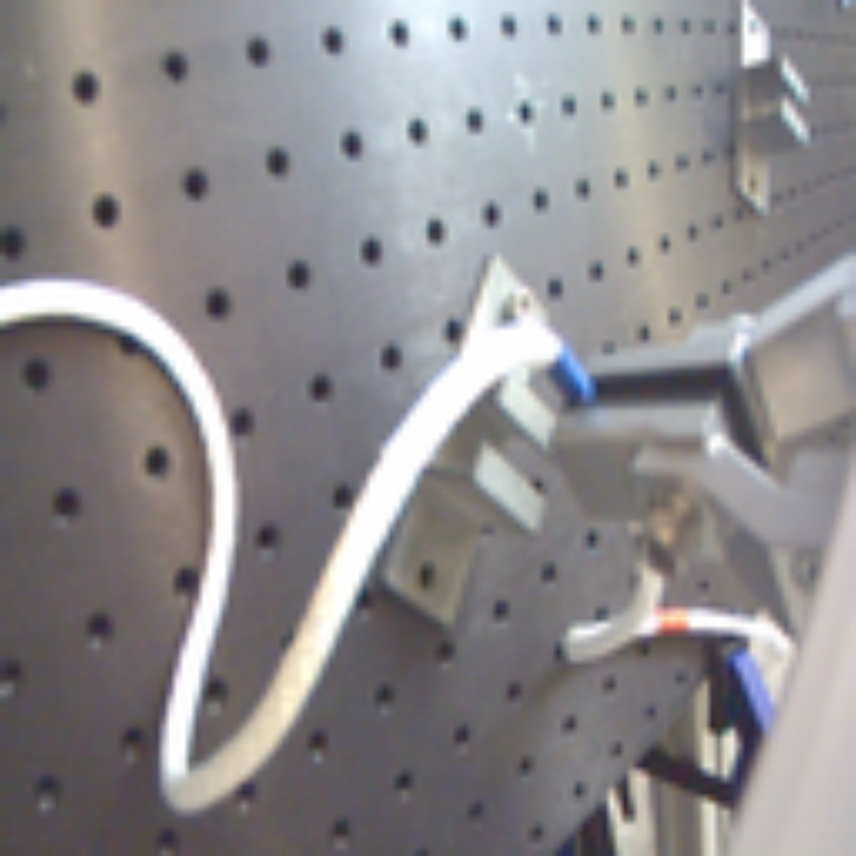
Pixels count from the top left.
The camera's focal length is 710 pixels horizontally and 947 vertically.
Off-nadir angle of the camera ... 36°
